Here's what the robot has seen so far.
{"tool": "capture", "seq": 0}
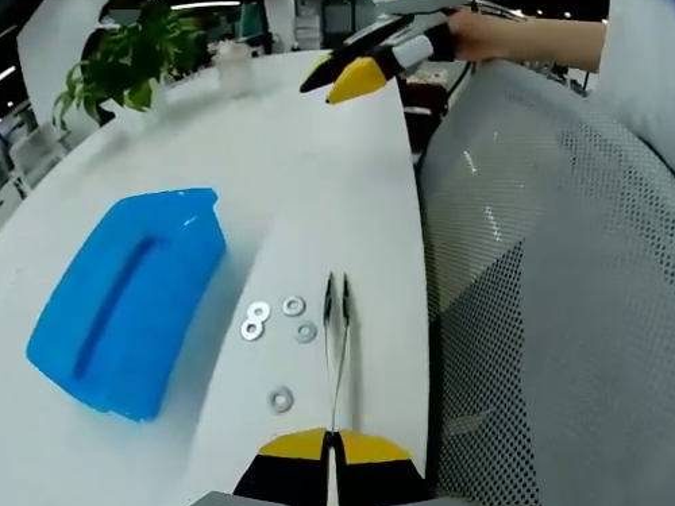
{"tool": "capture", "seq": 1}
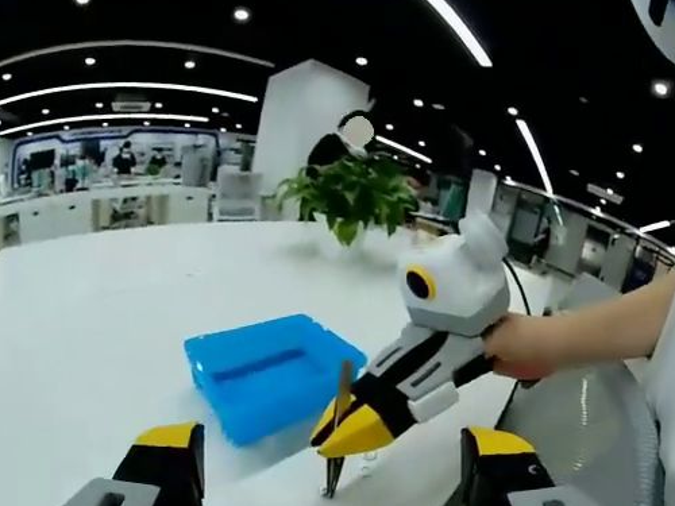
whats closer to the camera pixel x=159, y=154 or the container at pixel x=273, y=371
container at pixel x=273, y=371
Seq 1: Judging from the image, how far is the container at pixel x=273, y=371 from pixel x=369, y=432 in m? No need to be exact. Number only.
0.19
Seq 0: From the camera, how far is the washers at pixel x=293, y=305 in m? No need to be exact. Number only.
0.19
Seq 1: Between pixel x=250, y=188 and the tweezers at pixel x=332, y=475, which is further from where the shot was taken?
pixel x=250, y=188
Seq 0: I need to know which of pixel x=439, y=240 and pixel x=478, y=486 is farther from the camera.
pixel x=439, y=240
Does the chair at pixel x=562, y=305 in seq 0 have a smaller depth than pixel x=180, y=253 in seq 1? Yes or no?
Yes.
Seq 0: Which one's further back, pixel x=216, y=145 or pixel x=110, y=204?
pixel x=216, y=145
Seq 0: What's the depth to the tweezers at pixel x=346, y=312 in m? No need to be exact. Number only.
0.18
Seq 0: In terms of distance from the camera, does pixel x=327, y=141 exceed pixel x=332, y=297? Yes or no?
Yes.
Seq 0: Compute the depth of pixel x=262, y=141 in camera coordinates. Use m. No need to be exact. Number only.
0.38
